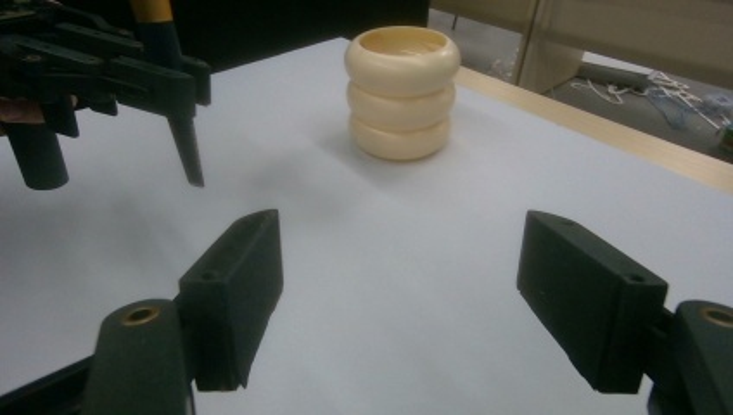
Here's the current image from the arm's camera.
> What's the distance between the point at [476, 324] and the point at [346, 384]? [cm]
Between the point at [476, 324] and the point at [346, 384], the distance is 8.8 centimetres.
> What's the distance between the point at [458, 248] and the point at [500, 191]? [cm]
Between the point at [458, 248] and the point at [500, 191], the distance is 8.1 centimetres.
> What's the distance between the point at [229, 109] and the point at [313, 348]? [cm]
Between the point at [229, 109] and the point at [313, 348], the distance is 32.4 centimetres.
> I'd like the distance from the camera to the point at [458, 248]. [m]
In camera coordinates, the point at [458, 248] has a depth of 0.280 metres.
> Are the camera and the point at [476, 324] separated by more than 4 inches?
yep
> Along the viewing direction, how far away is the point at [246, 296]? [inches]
The point at [246, 296] has a depth from the camera of 2.9 inches.
